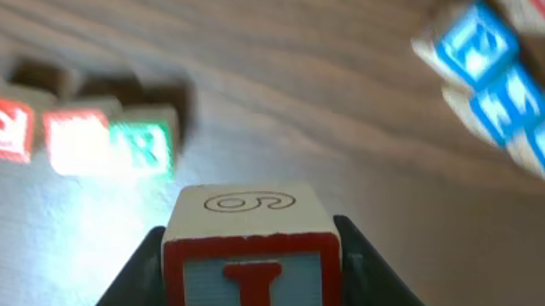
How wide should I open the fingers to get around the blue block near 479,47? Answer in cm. 3.2
